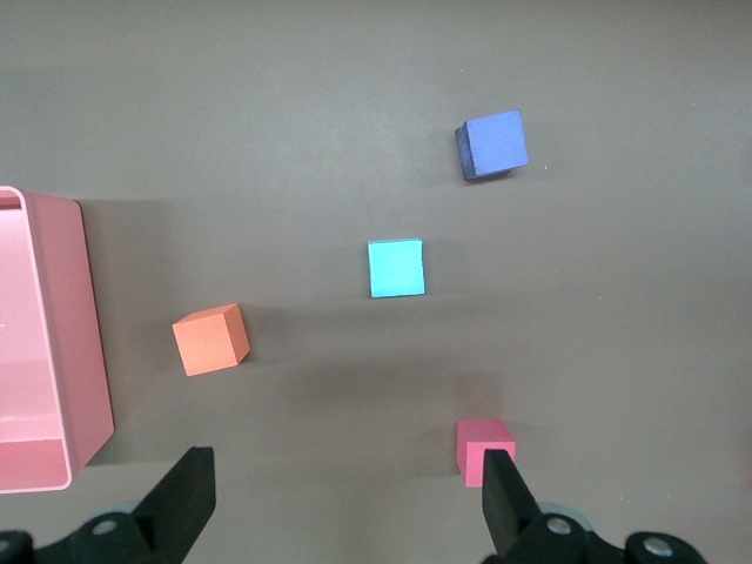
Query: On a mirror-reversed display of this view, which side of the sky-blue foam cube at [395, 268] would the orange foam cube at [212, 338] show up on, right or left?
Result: Right.
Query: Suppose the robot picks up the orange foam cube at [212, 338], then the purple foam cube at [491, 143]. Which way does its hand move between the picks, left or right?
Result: Right.
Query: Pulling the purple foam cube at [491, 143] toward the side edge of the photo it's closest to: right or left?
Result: Right.
